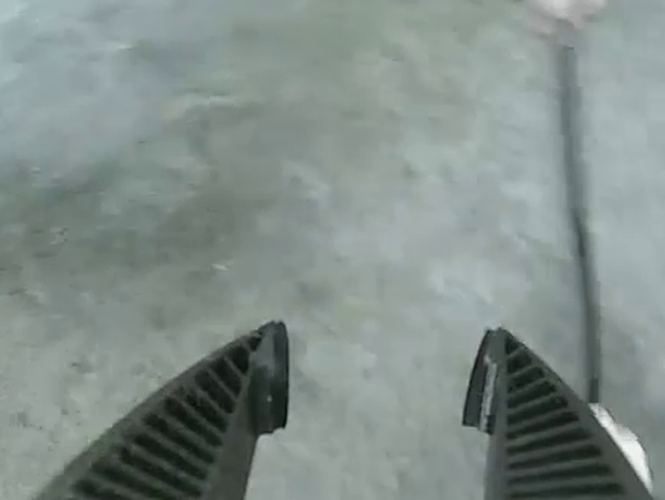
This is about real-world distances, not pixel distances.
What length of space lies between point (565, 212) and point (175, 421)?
19.6cm

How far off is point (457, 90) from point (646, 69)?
77mm

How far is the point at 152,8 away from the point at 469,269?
153 mm

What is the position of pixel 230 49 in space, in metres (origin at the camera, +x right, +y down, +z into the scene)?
(-0.039, -0.075, 0.257)

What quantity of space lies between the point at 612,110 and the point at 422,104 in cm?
7.5

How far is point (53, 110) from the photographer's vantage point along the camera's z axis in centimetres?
24.9

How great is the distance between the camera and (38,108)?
9.78 inches

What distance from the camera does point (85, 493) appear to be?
0.08 metres

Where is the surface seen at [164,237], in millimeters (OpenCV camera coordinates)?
(-60, -4, 246)

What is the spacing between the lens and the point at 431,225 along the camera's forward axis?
9.90 inches

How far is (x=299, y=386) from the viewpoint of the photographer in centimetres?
24.2

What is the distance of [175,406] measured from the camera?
10.4cm

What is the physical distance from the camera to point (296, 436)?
0.24 meters

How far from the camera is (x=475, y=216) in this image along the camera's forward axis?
0.25m

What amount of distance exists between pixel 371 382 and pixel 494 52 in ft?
0.44

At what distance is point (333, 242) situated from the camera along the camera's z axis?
24.8 cm

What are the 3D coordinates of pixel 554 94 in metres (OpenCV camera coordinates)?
(0.086, -0.060, 0.264)

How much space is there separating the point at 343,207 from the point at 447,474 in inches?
3.99
